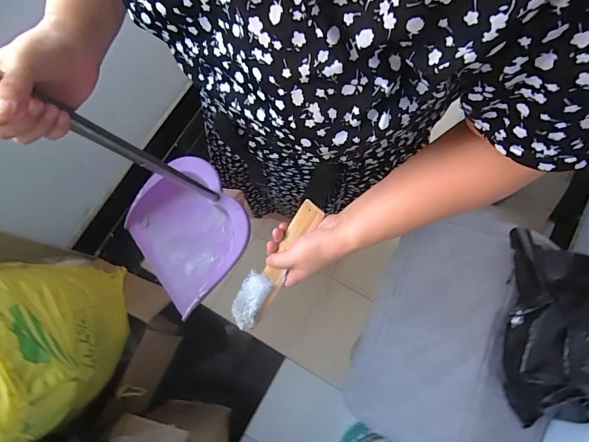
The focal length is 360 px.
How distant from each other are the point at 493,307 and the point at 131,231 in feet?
2.78

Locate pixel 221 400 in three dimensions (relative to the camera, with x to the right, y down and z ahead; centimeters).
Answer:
(-35.7, 87.1, 174.0)

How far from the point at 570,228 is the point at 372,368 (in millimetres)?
854

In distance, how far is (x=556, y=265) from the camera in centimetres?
83.6

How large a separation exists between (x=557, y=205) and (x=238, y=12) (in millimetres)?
1388

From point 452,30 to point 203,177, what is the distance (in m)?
0.56

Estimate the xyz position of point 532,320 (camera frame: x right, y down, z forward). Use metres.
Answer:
(0.481, 0.201, 0.721)

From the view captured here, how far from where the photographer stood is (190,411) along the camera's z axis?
114.6 centimetres

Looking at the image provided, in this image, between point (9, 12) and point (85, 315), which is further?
point (85, 315)

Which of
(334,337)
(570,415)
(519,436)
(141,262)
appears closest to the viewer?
(570,415)

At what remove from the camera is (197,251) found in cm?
76.6

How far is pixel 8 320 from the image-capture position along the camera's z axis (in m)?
0.59

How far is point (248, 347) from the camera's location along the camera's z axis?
204.1cm

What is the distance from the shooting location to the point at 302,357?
45.22 inches

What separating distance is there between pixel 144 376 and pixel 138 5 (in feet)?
3.12

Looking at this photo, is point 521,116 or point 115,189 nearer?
point 521,116

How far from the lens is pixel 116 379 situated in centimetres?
95.2

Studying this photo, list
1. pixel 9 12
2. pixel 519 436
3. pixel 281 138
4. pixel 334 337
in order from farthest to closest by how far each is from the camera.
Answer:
pixel 334 337, pixel 519 436, pixel 9 12, pixel 281 138

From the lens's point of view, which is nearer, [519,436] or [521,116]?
[521,116]

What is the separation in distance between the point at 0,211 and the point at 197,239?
59.3cm

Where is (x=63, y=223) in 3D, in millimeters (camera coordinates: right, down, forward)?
(-718, 8, 1108)

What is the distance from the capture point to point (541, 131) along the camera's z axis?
228 millimetres

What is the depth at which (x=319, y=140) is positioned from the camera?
287mm
